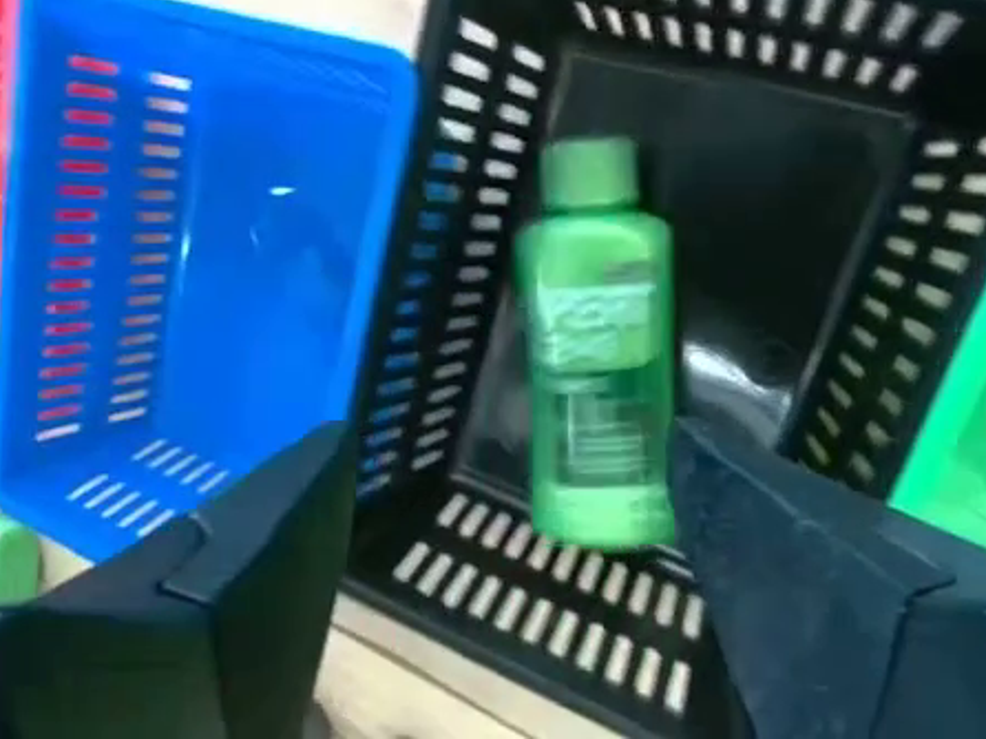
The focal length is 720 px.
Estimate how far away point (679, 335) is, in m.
0.188
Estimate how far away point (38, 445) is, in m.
0.224
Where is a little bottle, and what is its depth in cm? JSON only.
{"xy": [595, 341], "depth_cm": 17.0}
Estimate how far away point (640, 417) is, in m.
0.171
